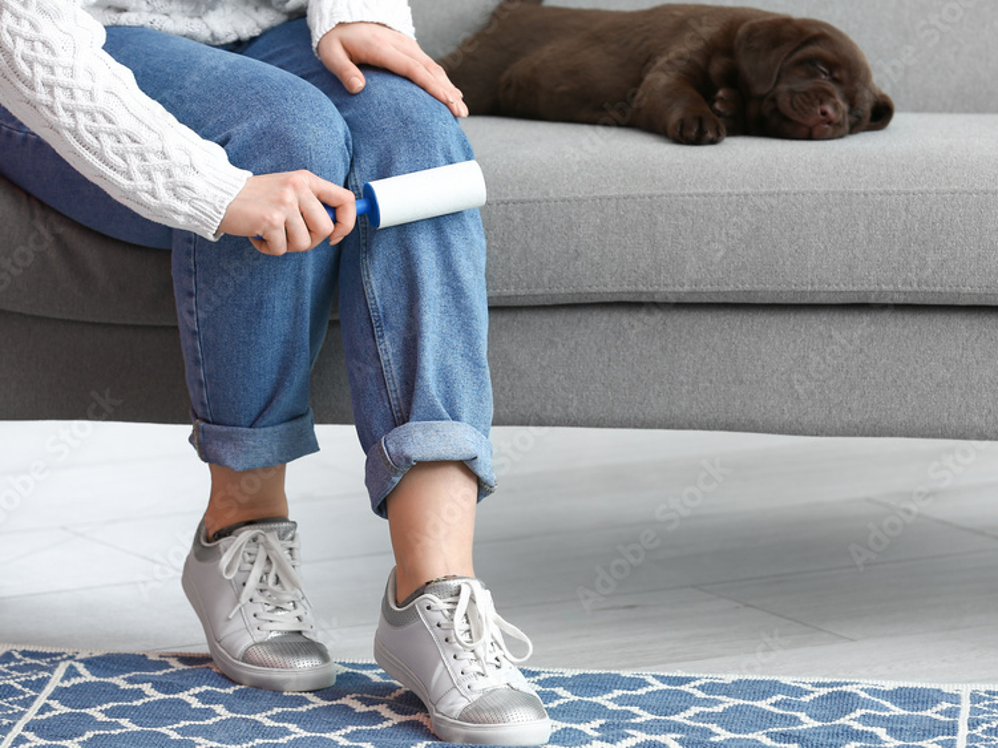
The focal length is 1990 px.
Operator: Can you estimate how far the point at (141, 302) is from the blue jeans at (293, 290) in feet?
Robot: 0.8 feet
Operator: Depth to the blue jeans, please. Report lengths in feet.
Robot: 5.7 feet
Operator: How much distance separates the camera from the point at (623, 32) in feet?
Robot: 7.8 feet
Operator: how far is it the shoelace at (483, 633) to the lint roller at (420, 194)
Report lengths in feet.
Robot: 1.2 feet
Operator: Let me know the depth of the brown puppy. Report lengths in feet.
Robot: 7.4 feet
Operator: Estimate the distance between the camera and the white sneaker at (257, 607). Report lengths in feet.
Robot: 5.8 feet
Operator: Checking: how far is the lint roller at (420, 194) from my camera right now in feet?
Robot: 5.5 feet
